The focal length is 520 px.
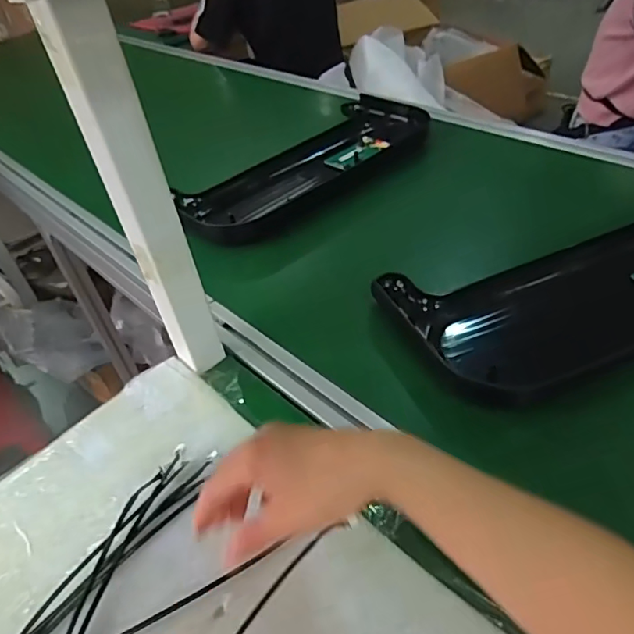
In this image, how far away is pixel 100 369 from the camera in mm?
1448

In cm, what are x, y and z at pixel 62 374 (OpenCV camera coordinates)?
(-66.4, 15.0, 135.6)

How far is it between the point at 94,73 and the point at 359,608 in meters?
0.423

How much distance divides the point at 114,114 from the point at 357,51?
152.6 centimetres

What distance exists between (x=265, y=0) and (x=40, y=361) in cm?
130.9

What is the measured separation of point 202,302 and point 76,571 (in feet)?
0.833

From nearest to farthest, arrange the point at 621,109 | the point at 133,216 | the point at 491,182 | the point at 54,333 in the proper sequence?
the point at 133,216, the point at 491,182, the point at 621,109, the point at 54,333

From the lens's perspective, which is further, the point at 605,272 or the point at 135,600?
the point at 605,272

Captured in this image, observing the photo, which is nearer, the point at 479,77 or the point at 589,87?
the point at 589,87

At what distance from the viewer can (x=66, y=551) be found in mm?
427

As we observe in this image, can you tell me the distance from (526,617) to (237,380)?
1.134 ft

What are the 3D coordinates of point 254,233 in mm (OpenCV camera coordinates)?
(-93, -125, 779)

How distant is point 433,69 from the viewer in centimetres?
169.8

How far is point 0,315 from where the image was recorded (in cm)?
131.3

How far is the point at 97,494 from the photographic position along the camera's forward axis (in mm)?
465

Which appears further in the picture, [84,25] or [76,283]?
[76,283]

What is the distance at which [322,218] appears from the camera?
0.831 m

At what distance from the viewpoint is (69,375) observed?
1.377 meters

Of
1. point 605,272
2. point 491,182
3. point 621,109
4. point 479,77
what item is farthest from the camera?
point 479,77

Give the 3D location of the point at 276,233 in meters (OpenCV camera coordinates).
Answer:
(-0.061, -0.128, 0.791)

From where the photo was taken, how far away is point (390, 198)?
85.2 centimetres

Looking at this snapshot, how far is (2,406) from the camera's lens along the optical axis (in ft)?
5.026

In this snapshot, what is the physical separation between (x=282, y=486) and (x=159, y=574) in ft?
0.576
